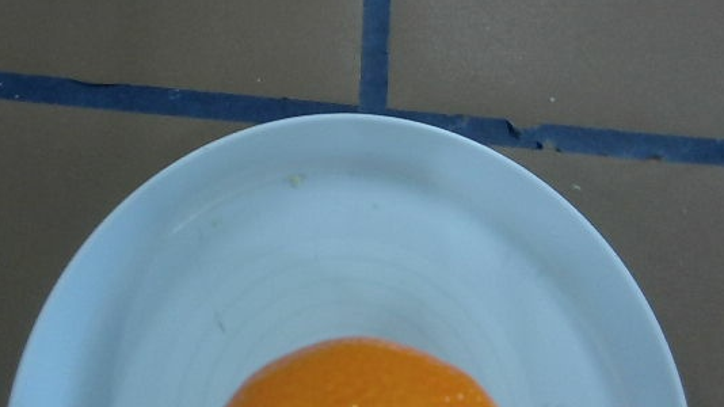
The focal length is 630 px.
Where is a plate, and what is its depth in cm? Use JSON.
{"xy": [303, 231], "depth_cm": 20.1}
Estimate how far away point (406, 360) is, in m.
0.162
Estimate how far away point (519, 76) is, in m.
0.222
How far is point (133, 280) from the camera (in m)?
0.192
